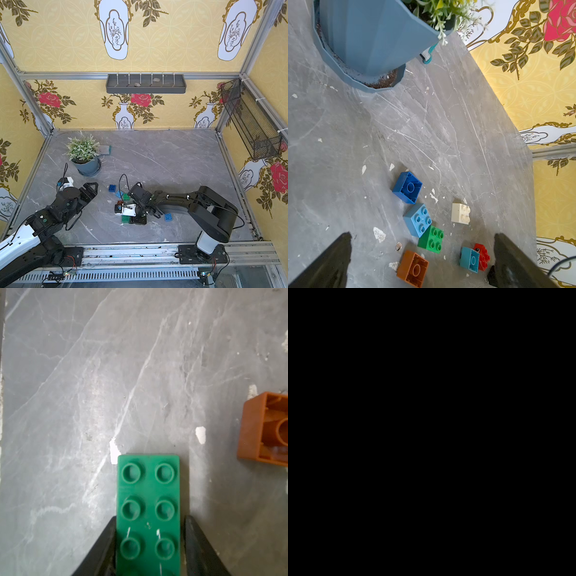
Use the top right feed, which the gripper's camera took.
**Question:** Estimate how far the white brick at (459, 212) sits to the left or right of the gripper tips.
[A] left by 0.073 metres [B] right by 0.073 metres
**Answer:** B

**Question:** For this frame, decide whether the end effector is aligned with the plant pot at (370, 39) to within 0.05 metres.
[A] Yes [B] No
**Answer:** B

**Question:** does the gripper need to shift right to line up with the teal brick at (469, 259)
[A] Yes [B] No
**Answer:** A

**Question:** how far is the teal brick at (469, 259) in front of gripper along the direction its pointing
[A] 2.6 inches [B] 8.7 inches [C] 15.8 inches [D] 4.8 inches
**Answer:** D

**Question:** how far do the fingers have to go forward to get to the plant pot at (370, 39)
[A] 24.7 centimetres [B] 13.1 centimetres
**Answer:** B

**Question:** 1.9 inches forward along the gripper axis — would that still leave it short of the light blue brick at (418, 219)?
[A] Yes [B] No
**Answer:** A

